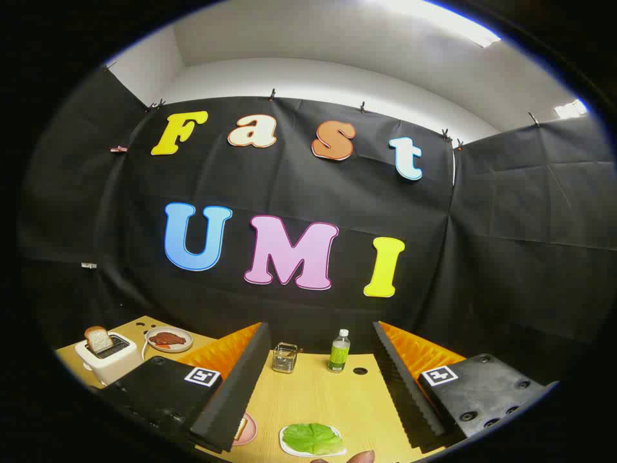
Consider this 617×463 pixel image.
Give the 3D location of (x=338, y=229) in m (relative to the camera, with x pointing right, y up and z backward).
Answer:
(0.125, 0.008, -0.883)

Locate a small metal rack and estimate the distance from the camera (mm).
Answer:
(285, 358), 590 mm

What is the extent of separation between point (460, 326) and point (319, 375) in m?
0.672

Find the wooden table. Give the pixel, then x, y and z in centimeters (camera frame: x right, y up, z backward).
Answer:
[319,398], at (1.9, -57.3, -43.8)

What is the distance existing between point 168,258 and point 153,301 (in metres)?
0.286

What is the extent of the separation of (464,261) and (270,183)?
979 mm

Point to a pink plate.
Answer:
[247, 429]

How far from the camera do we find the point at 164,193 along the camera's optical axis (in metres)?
0.843

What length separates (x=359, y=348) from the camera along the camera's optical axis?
0.843 m

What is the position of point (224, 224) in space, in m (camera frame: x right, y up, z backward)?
(-0.358, 0.035, -0.849)

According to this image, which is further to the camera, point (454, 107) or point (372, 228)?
point (454, 107)

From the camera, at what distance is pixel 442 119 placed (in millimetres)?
1063

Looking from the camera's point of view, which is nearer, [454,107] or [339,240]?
[339,240]

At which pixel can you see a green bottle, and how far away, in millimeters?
(338, 350), 606 millimeters

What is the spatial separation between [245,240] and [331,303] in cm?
47.5

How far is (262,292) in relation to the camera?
0.833 metres

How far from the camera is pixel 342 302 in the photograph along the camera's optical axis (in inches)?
33.74

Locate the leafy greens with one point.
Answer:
[313,438]

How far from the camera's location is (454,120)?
1.076 m

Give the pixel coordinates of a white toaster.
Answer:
(107,358)

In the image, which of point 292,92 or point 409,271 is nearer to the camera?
point 409,271

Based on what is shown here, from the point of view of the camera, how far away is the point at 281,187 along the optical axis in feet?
2.899

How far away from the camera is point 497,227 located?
621mm
